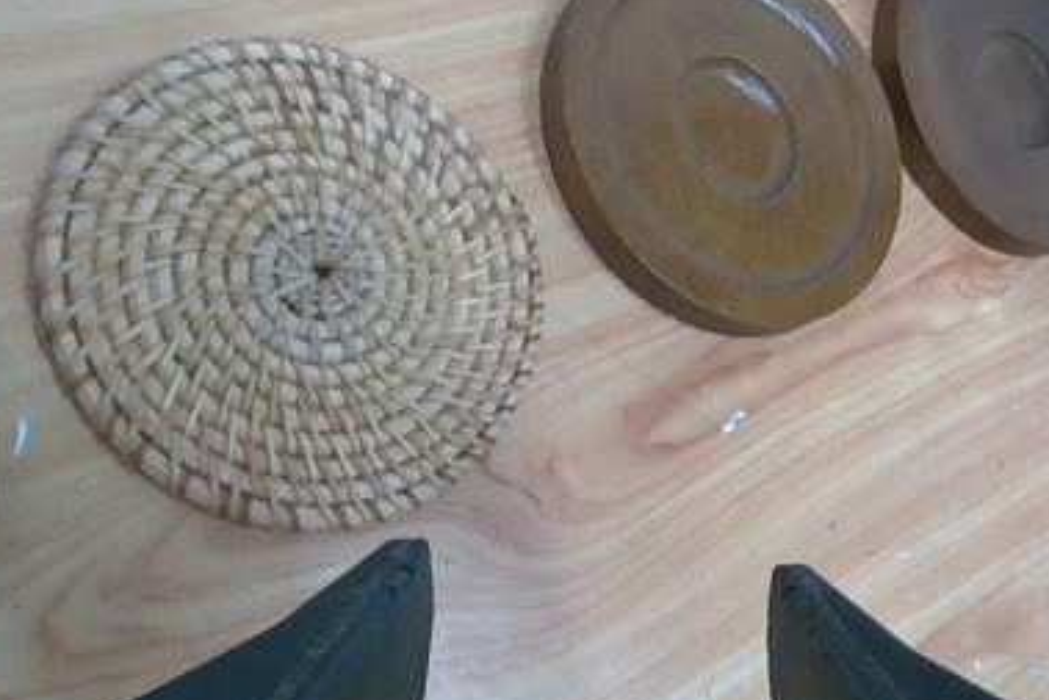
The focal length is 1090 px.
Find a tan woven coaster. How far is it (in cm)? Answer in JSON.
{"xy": [286, 264], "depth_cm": 22.8}
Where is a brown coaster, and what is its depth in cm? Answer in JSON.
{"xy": [715, 120], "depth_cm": 28.7}
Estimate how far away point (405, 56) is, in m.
0.254
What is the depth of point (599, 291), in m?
0.270
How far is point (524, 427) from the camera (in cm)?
25.5
